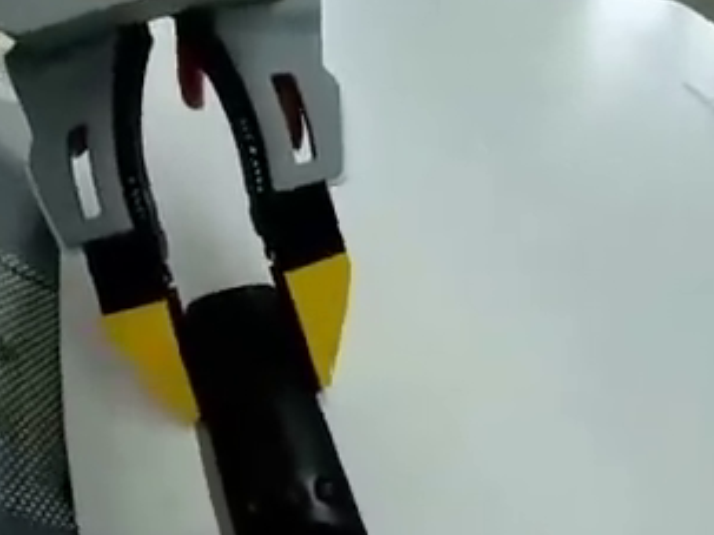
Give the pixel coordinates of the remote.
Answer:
[274,448]

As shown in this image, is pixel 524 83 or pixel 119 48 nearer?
pixel 119 48

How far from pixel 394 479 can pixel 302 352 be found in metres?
0.052

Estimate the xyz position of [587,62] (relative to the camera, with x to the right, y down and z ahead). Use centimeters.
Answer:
(21.6, -20.4, 40.3)

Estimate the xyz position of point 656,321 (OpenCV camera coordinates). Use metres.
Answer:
(0.141, 0.018, 0.200)

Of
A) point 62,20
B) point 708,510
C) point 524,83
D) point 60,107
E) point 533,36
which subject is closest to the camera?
point 62,20

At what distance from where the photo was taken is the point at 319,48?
5.02 inches

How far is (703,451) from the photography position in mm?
157

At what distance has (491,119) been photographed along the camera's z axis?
30.5 cm

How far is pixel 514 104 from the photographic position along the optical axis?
322 millimetres

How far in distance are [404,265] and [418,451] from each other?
0.085 meters

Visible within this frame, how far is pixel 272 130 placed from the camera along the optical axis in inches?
5.15

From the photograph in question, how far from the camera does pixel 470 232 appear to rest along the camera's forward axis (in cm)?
23.0

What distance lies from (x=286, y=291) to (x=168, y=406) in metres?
0.065

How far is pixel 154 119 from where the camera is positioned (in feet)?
0.942

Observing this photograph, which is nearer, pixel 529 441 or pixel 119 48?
pixel 119 48

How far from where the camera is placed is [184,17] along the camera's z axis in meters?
0.123

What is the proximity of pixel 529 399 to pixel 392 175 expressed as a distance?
0.136m
